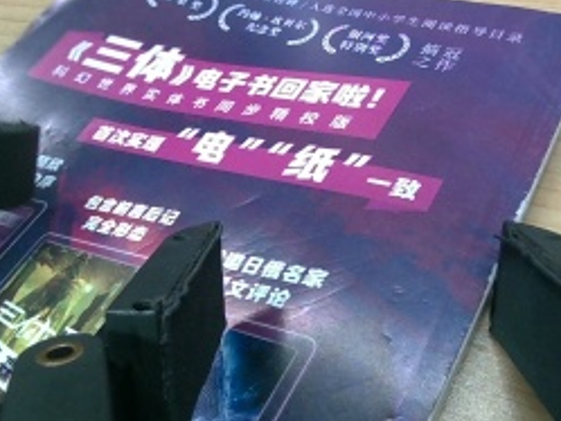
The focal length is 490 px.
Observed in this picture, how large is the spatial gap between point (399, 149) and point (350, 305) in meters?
0.045

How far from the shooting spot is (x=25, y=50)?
0.189m

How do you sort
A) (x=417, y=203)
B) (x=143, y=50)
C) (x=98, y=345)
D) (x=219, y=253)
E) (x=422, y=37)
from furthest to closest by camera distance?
(x=143, y=50) → (x=422, y=37) → (x=417, y=203) → (x=219, y=253) → (x=98, y=345)

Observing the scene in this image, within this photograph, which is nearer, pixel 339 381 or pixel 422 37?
pixel 339 381

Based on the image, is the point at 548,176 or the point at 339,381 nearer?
the point at 339,381

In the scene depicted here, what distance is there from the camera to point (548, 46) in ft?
0.437

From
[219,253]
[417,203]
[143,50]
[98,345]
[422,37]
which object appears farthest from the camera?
[143,50]

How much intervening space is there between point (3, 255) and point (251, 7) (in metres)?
0.116

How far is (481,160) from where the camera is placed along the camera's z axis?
118 millimetres

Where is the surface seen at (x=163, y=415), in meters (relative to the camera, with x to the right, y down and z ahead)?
(-0.016, 0.028, 0.067)

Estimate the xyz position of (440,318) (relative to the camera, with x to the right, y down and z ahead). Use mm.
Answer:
(33, 22, 99)

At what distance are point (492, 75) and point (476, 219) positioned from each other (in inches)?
1.88

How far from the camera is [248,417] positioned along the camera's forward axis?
0.322 feet

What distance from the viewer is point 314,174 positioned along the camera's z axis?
0.424ft

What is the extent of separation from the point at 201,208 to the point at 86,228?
0.116 feet

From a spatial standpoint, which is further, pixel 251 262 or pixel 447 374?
pixel 251 262

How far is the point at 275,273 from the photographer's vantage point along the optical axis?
11.5 cm

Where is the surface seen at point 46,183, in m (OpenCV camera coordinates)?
(-0.071, -0.008, 0.154)

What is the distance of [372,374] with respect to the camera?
0.096m

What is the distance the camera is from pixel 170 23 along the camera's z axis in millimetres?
184

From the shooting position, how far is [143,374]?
0.218ft

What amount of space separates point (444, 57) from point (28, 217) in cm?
13.0

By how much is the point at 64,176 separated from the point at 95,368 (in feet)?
0.351
